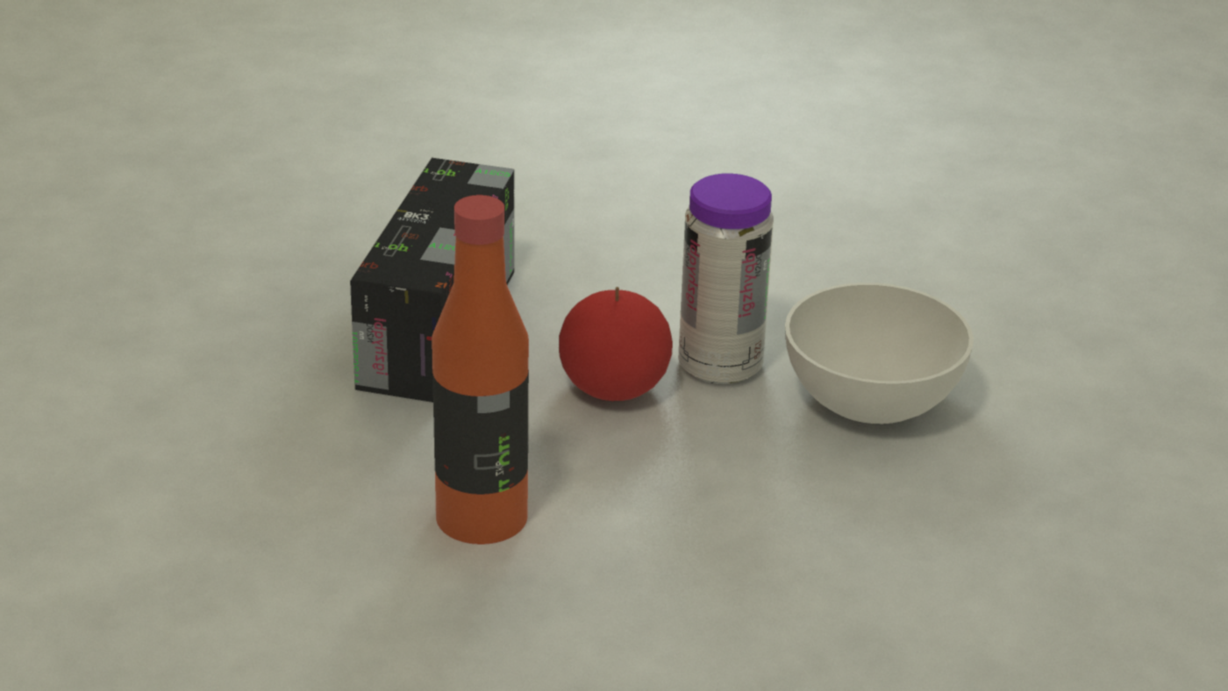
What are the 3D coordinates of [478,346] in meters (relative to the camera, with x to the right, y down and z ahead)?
(-0.082, 0.001, 1.367)

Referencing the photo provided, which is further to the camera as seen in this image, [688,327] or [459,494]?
[688,327]

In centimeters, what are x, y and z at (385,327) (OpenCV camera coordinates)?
(-15.8, -1.2, 155.3)

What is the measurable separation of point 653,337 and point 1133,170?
55.5 cm

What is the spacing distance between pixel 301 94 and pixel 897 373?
645 millimetres

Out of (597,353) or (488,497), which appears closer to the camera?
(488,497)

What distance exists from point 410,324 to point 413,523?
155mm

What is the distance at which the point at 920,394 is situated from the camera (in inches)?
59.90

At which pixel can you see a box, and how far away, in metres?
(417, 277), 1.543 metres

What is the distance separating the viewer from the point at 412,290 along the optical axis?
1531 millimetres

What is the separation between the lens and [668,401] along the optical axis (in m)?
1.588

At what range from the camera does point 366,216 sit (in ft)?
5.896

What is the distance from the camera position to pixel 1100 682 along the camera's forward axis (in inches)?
53.07

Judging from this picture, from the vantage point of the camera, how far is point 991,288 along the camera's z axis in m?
1.729

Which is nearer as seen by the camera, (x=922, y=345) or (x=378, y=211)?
(x=922, y=345)

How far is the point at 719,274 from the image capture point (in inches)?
61.09

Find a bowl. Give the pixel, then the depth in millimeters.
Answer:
(877, 350), 1625 millimeters

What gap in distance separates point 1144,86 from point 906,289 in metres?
0.534

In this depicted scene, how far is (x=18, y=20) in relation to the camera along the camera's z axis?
208.7cm
